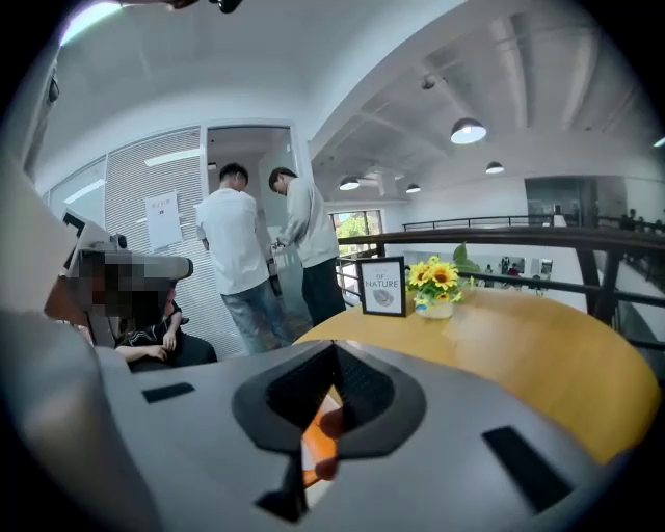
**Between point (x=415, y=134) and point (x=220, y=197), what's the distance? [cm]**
Around 467.5 cm, point to point.

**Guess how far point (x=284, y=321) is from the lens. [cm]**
Maybe 118.2 cm.

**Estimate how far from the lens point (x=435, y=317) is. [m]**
Around 0.413 m.

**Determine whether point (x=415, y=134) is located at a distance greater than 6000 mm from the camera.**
No.

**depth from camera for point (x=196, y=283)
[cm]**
I'd estimate 111.3 cm.

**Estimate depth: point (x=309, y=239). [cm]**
Approximately 114.5 cm.

